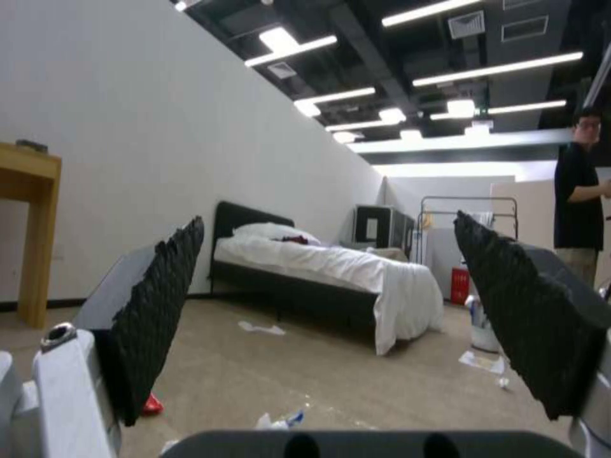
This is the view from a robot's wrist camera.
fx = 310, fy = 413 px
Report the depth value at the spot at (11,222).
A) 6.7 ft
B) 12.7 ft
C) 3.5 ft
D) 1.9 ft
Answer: A)
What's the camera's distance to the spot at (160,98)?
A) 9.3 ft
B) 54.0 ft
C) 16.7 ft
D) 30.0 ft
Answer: A)
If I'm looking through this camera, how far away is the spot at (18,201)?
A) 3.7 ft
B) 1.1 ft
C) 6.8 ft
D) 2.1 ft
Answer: C)
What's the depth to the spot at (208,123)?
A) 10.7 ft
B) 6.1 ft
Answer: A)
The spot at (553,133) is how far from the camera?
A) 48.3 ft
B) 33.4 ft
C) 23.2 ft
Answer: C)
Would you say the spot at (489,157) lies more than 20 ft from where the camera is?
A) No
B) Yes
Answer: B)
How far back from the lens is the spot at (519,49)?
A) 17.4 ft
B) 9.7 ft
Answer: A)
